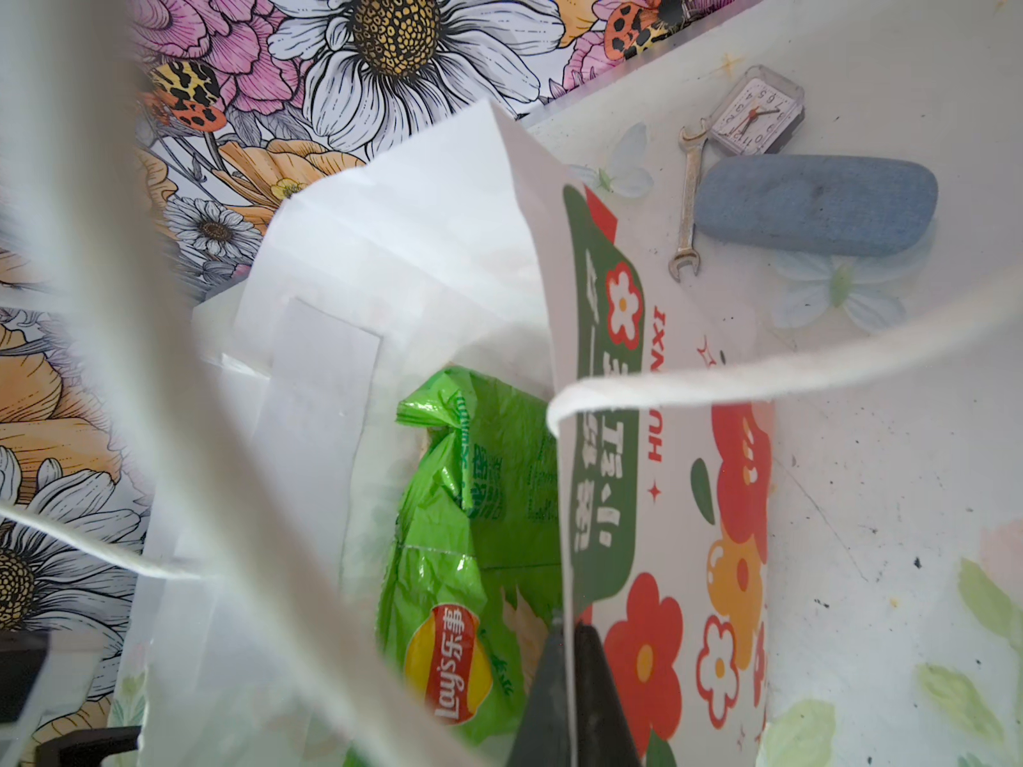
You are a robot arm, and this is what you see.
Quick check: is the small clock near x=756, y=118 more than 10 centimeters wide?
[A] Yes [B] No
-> B
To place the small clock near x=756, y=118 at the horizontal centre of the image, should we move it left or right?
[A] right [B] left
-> B
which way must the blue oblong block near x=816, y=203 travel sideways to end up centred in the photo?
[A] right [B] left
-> B
